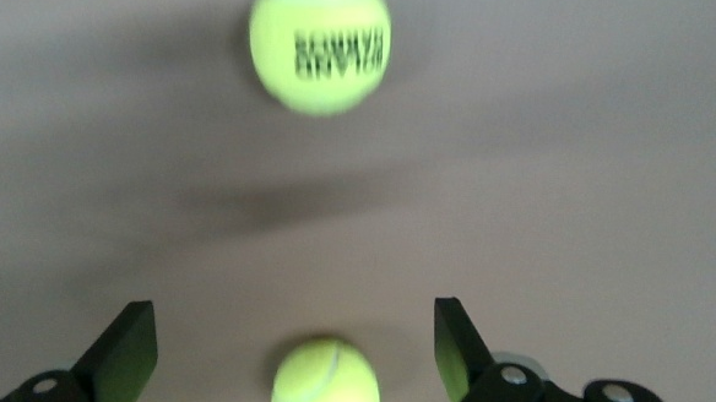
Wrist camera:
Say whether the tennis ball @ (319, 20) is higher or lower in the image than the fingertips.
higher

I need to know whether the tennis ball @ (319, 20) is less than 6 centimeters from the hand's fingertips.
nope

